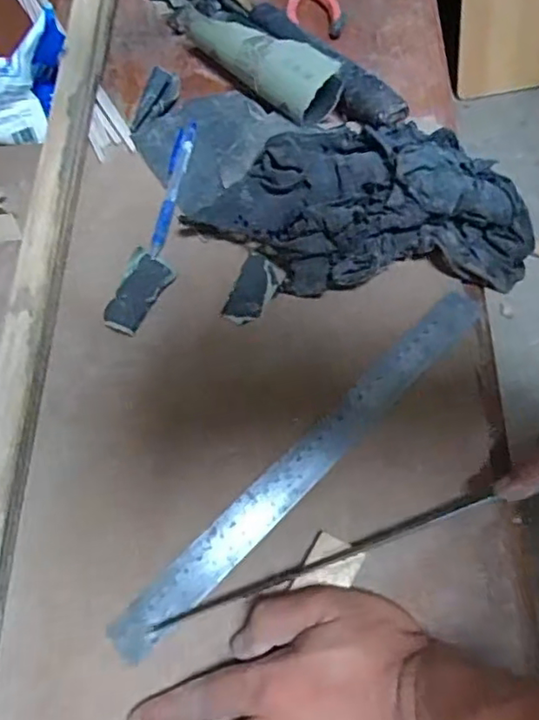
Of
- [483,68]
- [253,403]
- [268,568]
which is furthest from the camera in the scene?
[483,68]

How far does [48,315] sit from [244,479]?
0.188 metres

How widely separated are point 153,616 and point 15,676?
0.088 metres

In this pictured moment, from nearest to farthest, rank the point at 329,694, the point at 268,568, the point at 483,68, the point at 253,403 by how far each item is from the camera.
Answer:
the point at 329,694 < the point at 268,568 < the point at 253,403 < the point at 483,68

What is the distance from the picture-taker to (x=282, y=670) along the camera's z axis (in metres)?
0.322

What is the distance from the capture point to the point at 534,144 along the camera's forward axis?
4.456 feet

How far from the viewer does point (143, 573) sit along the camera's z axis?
0.389 m

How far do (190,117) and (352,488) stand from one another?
0.347 meters

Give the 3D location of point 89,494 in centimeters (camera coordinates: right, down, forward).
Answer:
(-12.3, 9.0, 41.6)

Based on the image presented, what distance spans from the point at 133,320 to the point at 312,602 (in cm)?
23.2

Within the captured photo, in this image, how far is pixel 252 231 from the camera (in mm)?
450

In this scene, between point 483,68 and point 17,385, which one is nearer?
point 17,385

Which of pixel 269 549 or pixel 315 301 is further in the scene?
pixel 315 301

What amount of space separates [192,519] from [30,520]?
0.361 ft

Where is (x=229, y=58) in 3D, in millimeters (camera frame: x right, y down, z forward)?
(-35, -269, 515)

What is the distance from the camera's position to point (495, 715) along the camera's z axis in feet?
0.835

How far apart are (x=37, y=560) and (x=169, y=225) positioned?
261 millimetres

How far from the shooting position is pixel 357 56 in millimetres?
544

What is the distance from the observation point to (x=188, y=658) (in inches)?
14.52

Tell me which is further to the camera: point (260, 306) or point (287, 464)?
point (260, 306)

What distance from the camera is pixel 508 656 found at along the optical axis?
364mm

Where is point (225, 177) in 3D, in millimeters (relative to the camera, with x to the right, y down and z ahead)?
(-37, -155, 496)

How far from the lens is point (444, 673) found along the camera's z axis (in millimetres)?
297
